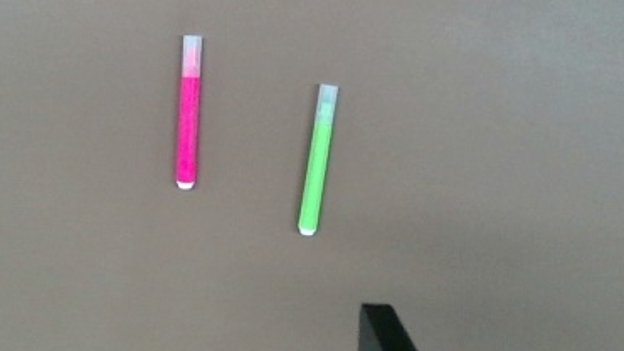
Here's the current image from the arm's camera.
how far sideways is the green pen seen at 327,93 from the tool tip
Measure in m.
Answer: Right by 0.108 meters.
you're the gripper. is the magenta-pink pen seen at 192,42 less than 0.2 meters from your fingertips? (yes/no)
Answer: No.
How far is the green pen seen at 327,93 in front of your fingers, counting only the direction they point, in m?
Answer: 0.394 meters.
